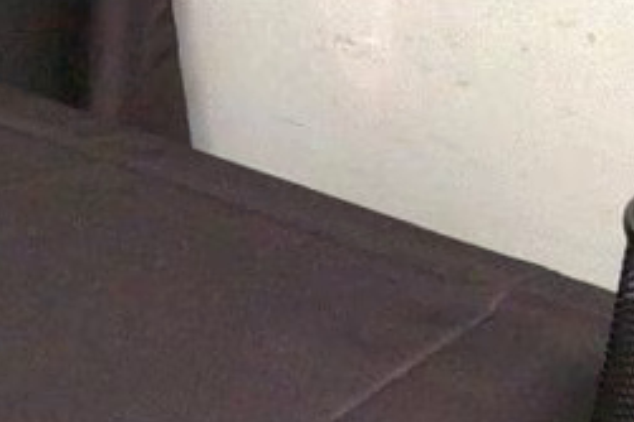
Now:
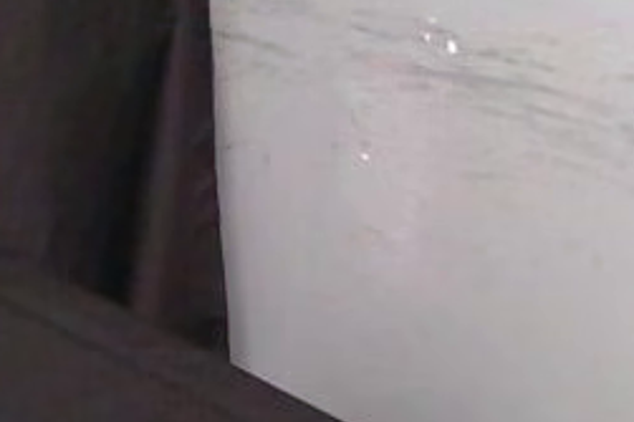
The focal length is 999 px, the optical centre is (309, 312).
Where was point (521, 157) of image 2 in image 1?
out of view
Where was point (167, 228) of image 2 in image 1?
[122, 57]
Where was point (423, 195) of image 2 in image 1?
out of view
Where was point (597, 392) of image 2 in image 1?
[593, 187]
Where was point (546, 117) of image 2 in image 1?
out of view
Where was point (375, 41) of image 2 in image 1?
out of view
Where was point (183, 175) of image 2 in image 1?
out of view
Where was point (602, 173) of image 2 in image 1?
out of view
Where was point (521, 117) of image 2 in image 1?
out of view
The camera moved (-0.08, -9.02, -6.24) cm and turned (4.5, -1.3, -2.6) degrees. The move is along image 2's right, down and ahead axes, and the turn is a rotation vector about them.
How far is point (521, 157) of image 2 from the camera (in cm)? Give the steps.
Same point in image 1: out of view, so can't triangulate
Depth by eye ≈ 79.9 cm
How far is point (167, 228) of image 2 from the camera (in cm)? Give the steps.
Same point in image 1: (122, 57)
Lens distortion: small
Without the rotation = (122, 57) rotated by (-4.5, 1.3, 2.6) degrees = (158, 132)
Disparity in y = 132 - 228 = -96 px
Pixels from centre = 132 - 312 = -180 px
Depth = (focal length · move down - pixels from centre · move ahead) / disparity = (999 · (-9.02) - (-180) · (-6.24)) / (-96) = (-9010.98 - 1123.2) / (-96) = -10134.18 / (-96) = 105.6 cm
